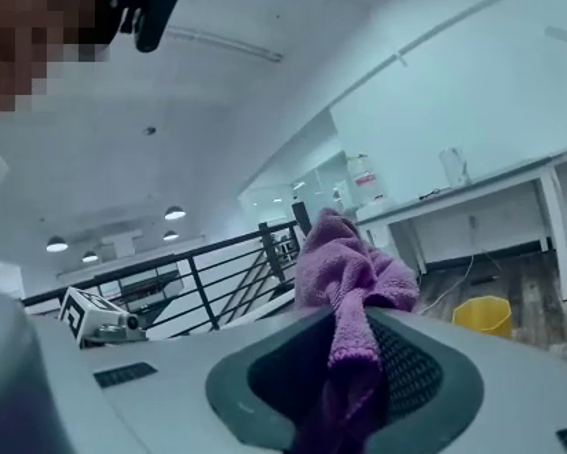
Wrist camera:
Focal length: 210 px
[request] Depth of the yellow bin at 485,317 minus depth of the purple cloth at 344,306? In inches, please.
[reply] 18.3 inches
[request] depth from camera for the spot at 306,61
In inches, please.
[reply] 91.2 inches
[request] Quick one: depth of the spot at 352,244? In inches, please.
[reply] 5.0 inches
[request] Please verify whether the lens is less than 90 inches from the spot at 252,72.
[reply] no
[request] Q: distance between the spot at 352,244 and the purple cloth at 344,306? In inches, please.
[reply] 1.7 inches
